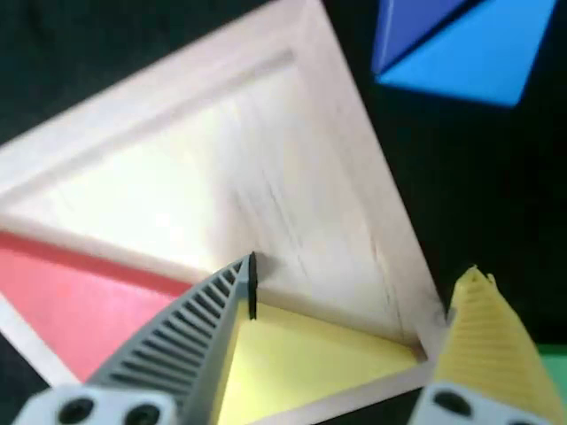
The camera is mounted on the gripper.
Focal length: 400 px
Give the 3D distance separating the point at (x=120, y=66) and the point at (x=475, y=267). Measure in inches. No need to be exact.
About 4 inches.
The yellow triangle at (x=310, y=362) and the wooden tray at (x=371, y=177): which is further from the camera?
The yellow triangle.
Looking at this photo, is the point at (x=313, y=410) farther from the camera than the point at (x=42, y=203)? (yes/no)
Yes.
Measure the straight-line distance from the wooden tray at (x=371, y=177) to the point at (x=42, y=203). Measure in inches. No need to be exact.
About 4 inches.
What's the depth to the point at (x=157, y=129)? Measure in inches. No need to be exact.
About 4 inches.
I'd like the distance from the camera to the point at (x=344, y=300). Measure in inches. No need to be exact.
About 5 inches.
Estimate depth: the point at (x=327, y=308). Measure in inches. No need to be exact.
About 5 inches.
What depth would a depth sensor at the camera report for the point at (x=475, y=267)? Measure in inches. No need to be exact.
About 5 inches.
